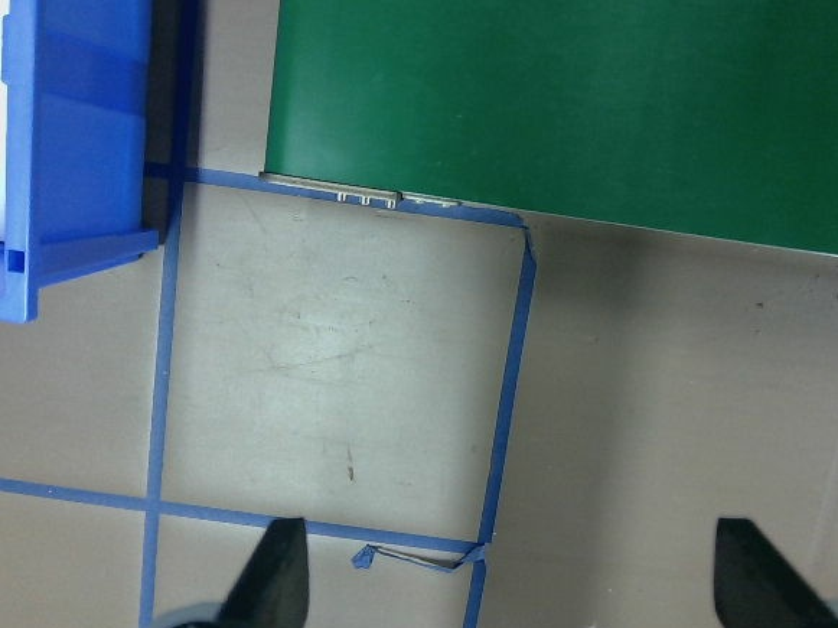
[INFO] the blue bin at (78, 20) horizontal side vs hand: left
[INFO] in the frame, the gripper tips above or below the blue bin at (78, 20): below
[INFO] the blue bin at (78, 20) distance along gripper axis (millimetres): 201
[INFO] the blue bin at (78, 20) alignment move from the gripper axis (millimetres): left by 213 / up by 175
